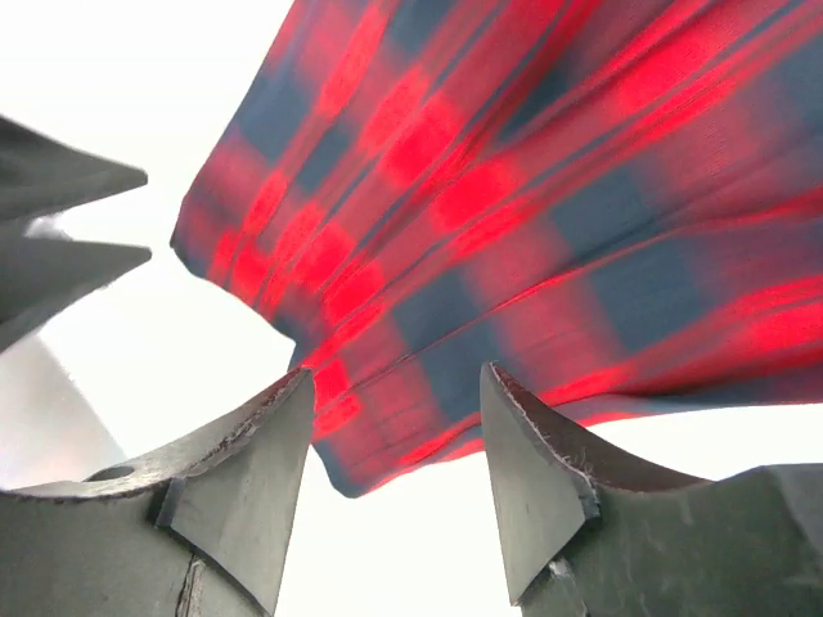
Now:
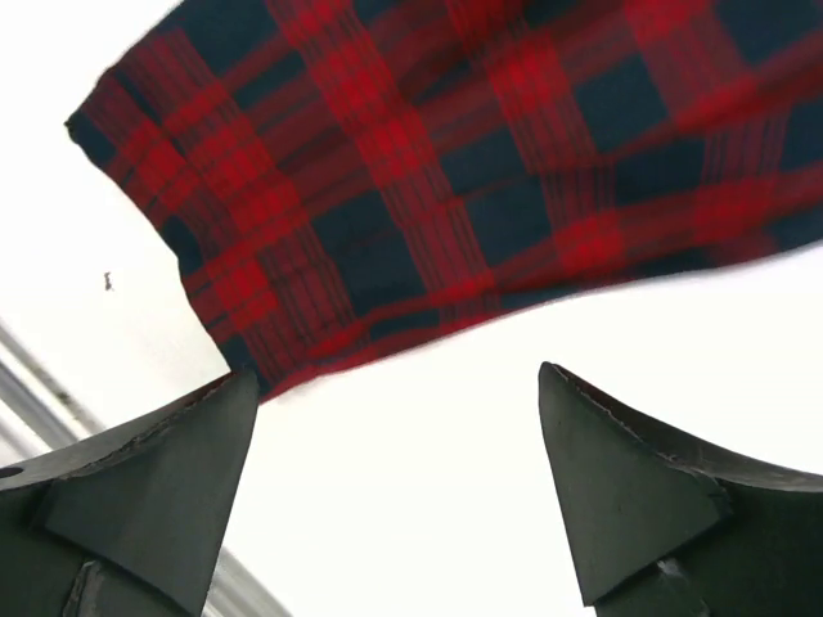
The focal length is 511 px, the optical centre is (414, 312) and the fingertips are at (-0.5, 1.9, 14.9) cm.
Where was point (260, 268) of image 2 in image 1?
[346, 367]
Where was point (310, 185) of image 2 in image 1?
[386, 269]
